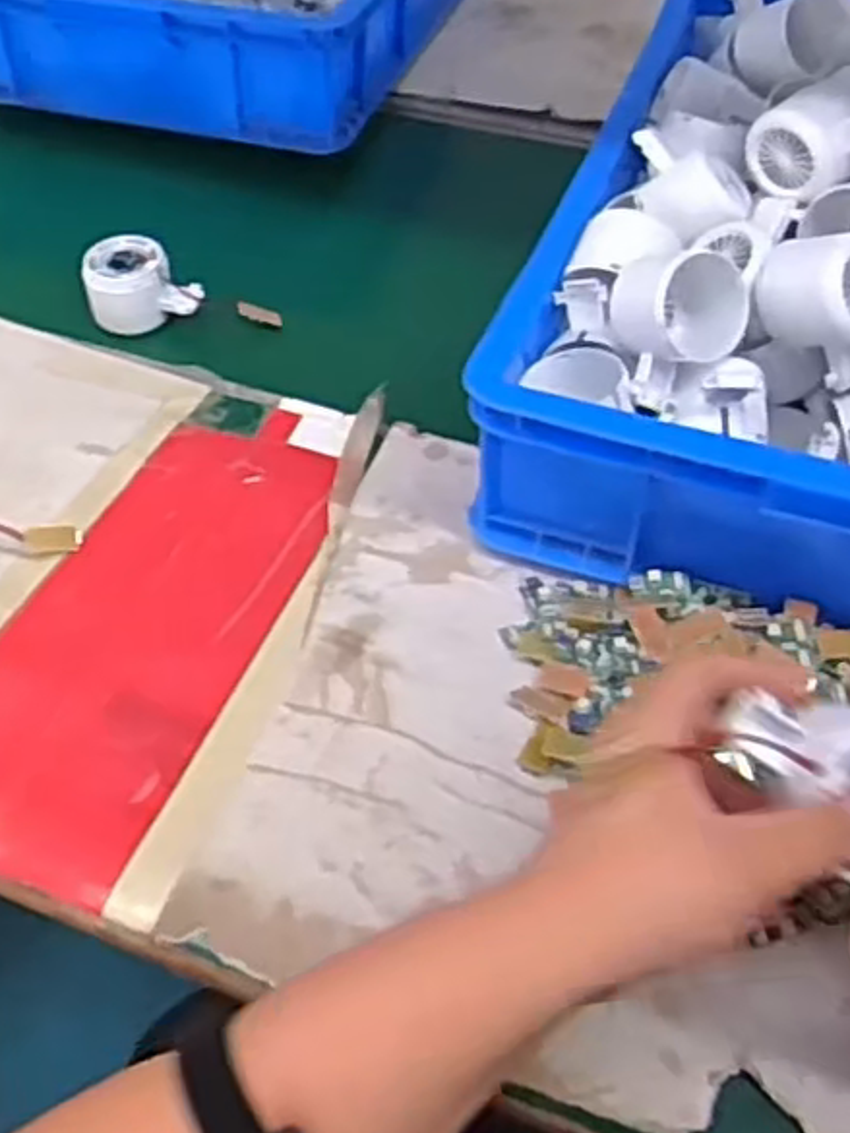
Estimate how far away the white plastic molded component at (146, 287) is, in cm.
85.8
